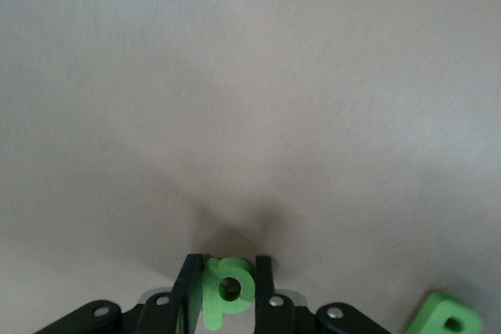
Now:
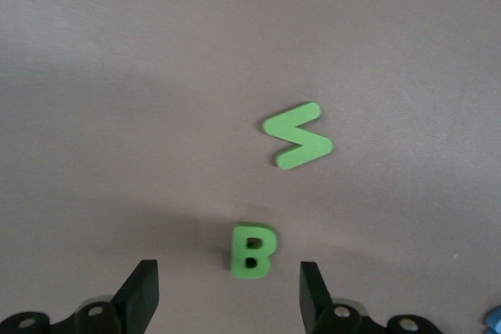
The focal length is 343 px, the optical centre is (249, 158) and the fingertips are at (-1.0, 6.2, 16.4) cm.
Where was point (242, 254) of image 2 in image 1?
[435, 331]
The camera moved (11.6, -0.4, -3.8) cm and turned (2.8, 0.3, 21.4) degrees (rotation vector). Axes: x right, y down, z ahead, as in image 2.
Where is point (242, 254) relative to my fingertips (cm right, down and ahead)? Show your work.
In image 1: (435, 331)
Lens distortion: small
Corrected for the turn = (435, 331) rotated by (-2.8, -0.3, -21.4) degrees = (491, 270)
Parallax in x = 491 - 242 = 249 px
Pixels from centre = 491 - 249 = 242 px
Depth = (focal length × move right - pixels from centre × move ahead) / parallax = (343 × 11.6 - 242 × (-3.8)) / 249 = (3978.8 - (-919.6)) / 249 = 4898.4 / 249 = 19.7 cm
Right of the camera = (x - centre x) × depth / focal length = (242 - 249) × 19.7 / 343 = -0.4 cm
Down from the camera = (y - centre y) × depth / focal length = (254 - 158) × 19.7 / 343 = 5.5 cm
Offset = (right, down, depth) - fingertips = (-0.4, 5.5, 19.7) - (-1.0, 6.2, 16.4) = (0.6, -0.7, 3.3) cm
Between the fingers? no
